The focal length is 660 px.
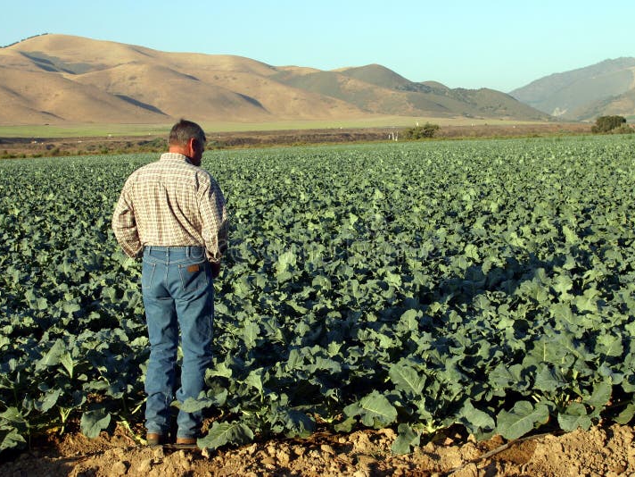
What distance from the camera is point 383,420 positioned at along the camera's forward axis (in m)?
4.46

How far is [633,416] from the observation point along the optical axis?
490 centimetres

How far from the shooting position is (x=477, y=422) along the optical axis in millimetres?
4304

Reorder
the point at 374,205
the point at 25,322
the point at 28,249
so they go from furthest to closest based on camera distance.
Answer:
the point at 374,205, the point at 28,249, the point at 25,322

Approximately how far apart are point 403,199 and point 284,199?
3273mm

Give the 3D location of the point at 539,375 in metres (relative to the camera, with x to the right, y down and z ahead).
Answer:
(1.53, 0.95, 4.54)

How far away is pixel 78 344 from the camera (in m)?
5.36

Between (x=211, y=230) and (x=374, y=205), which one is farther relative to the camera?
(x=374, y=205)

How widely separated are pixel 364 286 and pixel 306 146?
180ft

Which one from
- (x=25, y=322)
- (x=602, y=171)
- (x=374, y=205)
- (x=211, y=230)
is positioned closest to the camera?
(x=211, y=230)

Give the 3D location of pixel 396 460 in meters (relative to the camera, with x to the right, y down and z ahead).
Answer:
(0.52, 1.46, 4.33)

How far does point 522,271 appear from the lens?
316 inches

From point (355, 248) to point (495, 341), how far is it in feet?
13.1

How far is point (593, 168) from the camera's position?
69.2ft

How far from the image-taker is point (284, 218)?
12503 millimetres

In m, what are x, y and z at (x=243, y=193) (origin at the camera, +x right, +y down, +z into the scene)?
(-2.04, -1.25, 18.20)

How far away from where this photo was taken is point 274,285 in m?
7.29

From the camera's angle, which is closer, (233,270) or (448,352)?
(448,352)

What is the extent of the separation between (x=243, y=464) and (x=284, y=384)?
0.70 m

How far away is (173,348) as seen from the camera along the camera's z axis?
4.60 meters

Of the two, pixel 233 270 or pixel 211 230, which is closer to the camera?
pixel 211 230

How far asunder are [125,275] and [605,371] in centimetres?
607

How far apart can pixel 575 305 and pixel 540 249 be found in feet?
8.98
